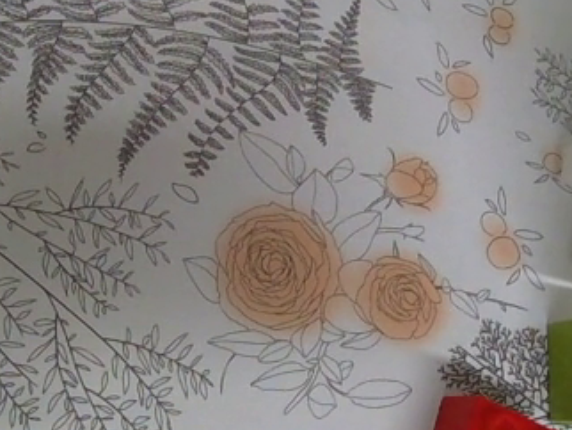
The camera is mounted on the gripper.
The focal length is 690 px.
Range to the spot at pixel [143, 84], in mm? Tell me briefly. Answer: I'd estimate 216 millimetres.
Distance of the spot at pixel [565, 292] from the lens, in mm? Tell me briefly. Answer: It's 245 millimetres away.
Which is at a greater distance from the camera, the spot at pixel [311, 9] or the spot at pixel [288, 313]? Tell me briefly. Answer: I'd go with the spot at pixel [311, 9].
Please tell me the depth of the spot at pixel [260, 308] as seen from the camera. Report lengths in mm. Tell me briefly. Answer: Roughly 209 millimetres from the viewpoint.
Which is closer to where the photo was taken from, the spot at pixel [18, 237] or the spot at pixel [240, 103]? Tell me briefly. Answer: The spot at pixel [18, 237] is in front.
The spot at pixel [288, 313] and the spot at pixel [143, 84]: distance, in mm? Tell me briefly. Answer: They're about 85 millimetres apart.
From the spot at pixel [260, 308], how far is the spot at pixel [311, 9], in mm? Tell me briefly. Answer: Looks like 107 millimetres.
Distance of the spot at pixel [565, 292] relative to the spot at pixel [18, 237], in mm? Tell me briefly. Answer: The distance is about 180 millimetres.
